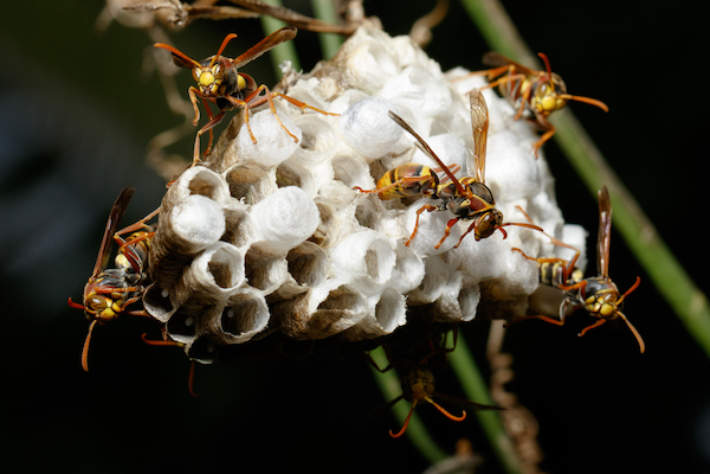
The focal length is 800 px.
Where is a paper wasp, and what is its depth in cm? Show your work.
Position in the image: (454, 191)
Opposite edges: (391, 117), (507, 236)
Span in pixels = sqrt((507 - 391)^2 + (236 - 117)^2) = 166 px
Real span: about 1.8 cm
Depth = focal length * real span / span in pixels = 800 * 1.8 / 166 = 8.7 cm
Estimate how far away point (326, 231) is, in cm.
8.9
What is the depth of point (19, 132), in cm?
12.3
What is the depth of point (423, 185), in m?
0.087
